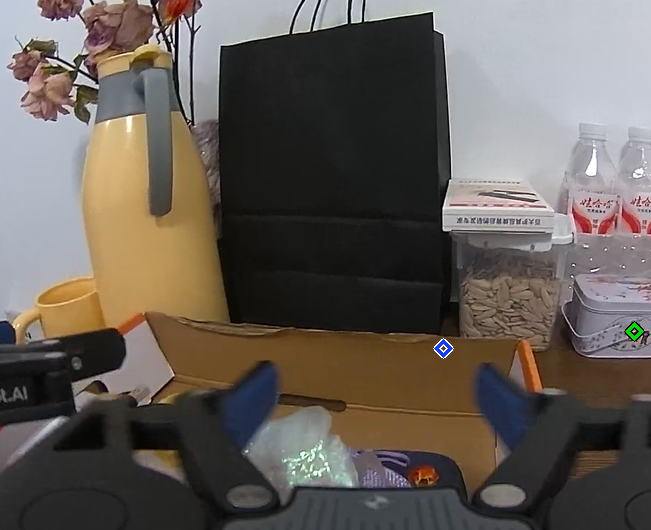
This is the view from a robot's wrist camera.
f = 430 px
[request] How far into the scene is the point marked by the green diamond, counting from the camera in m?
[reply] 0.333 m
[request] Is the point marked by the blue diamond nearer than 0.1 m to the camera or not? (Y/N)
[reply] N
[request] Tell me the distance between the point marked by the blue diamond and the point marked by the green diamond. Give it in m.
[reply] 0.215 m
